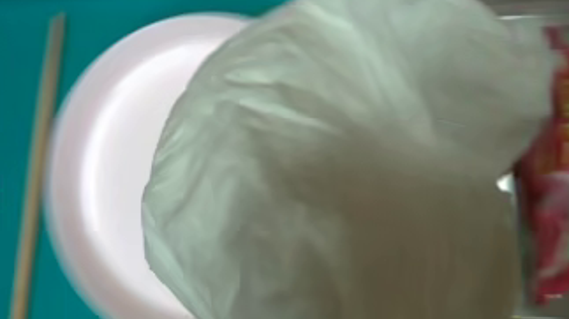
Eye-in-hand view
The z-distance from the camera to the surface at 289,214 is 10 centimetres.
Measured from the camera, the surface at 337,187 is 10 centimetres away.
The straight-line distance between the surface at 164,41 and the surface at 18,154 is 13 centimetres.
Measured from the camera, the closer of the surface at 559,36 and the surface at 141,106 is the surface at 559,36.
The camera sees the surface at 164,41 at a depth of 33 centimetres.
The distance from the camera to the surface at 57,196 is 34 centimetres.
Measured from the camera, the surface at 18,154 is 37 centimetres away.
